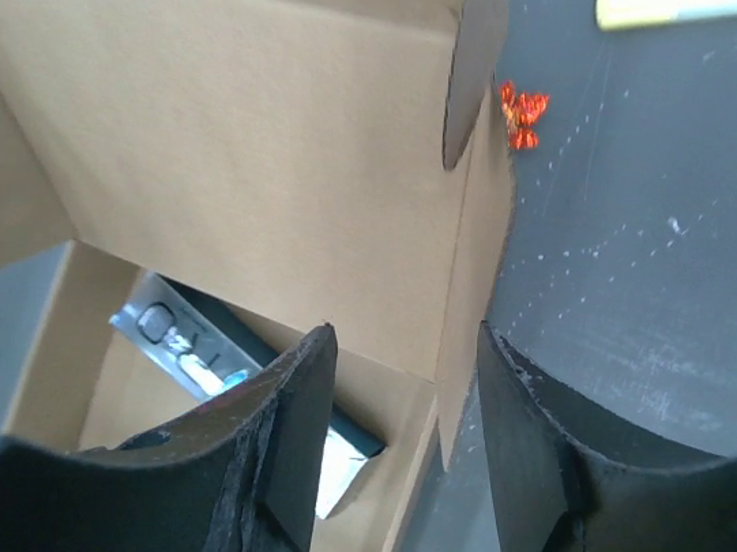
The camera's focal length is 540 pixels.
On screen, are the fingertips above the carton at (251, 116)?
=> no
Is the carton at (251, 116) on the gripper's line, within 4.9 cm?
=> no
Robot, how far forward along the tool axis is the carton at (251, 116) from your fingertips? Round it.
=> roughly 10 cm
